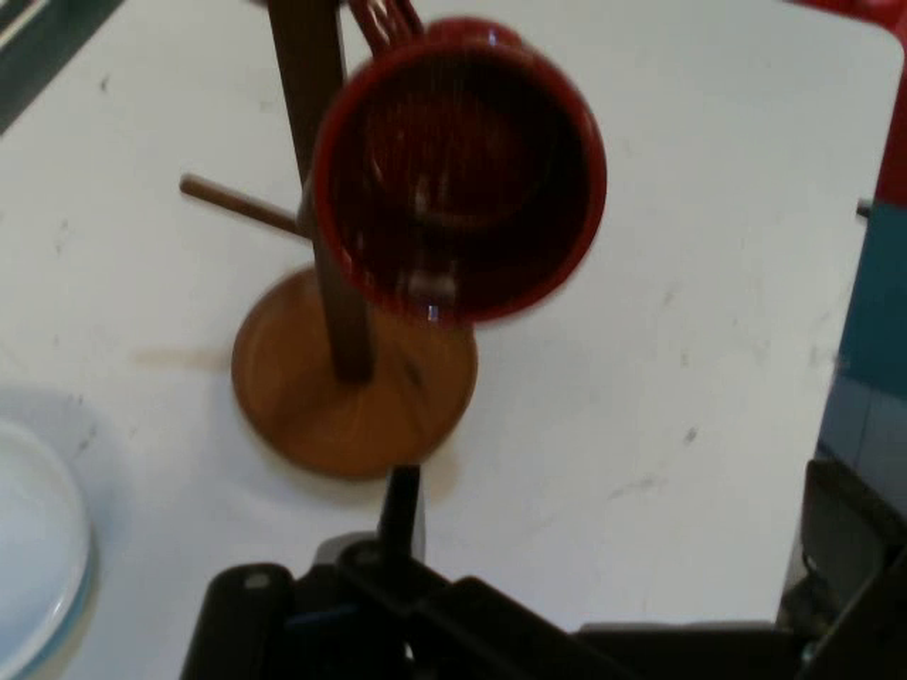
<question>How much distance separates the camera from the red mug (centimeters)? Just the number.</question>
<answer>36</answer>
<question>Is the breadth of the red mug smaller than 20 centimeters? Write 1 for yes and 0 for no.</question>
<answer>1</answer>
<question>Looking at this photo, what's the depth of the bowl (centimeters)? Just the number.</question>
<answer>47</answer>
